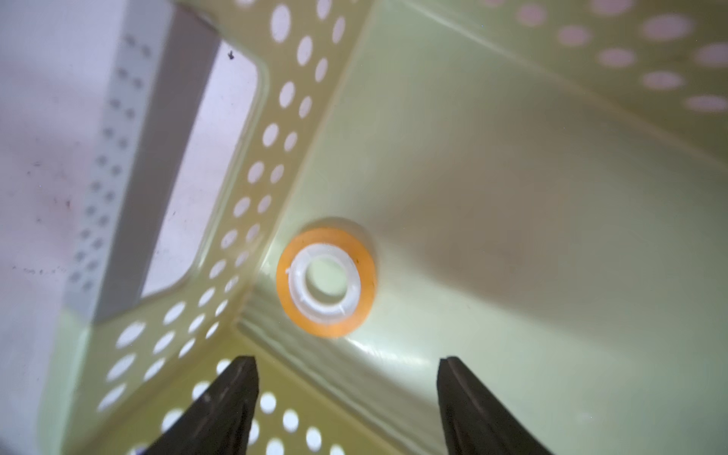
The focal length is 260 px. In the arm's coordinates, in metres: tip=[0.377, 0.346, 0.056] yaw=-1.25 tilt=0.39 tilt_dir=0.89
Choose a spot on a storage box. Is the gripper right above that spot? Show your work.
Storage box: pixel (511, 157)
Spot straight below the gripper: (372, 315)
Offset right in the image ≈ 0.060 m
Offset up in the image ≈ 0.077 m
Image right, in the arm's axes = (cos(yaw), sin(yaw)) = (cos(-1.25), sin(-1.25)) = (0.315, -0.949)
Image up, in the arm's axes = (-sin(yaw), cos(yaw)) = (0.949, 0.315)
Move = offset right * image right + offset up * image up = 0.060 * (0.315, -0.949) + 0.077 * (0.949, 0.315) = (0.092, -0.033) m
Target = tip + move = (0.377, 0.346) + (0.092, -0.033) = (0.469, 0.313) m
Distance to move = sqrt(0.092^2 + (-0.033)^2) = 0.098 m
Lined up (within 0.02 m)? 0.098 >= 0.02, so no
